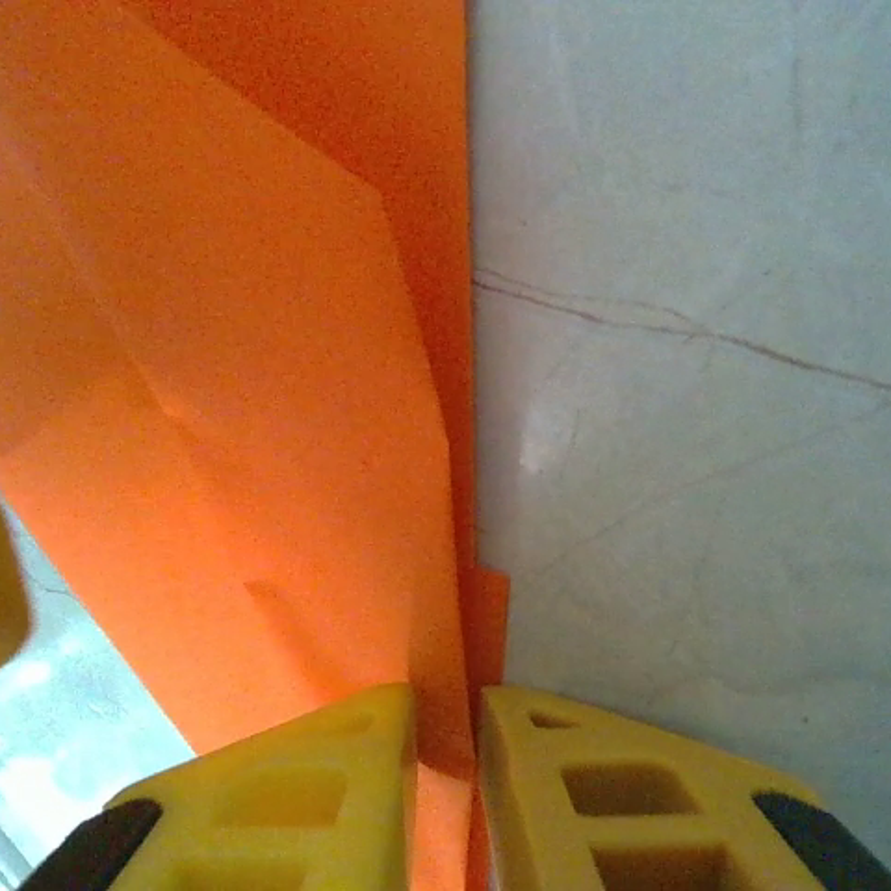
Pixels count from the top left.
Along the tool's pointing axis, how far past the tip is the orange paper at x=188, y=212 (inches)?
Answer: 0.8 inches
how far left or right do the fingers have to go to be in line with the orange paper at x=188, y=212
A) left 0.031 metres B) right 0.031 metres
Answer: A
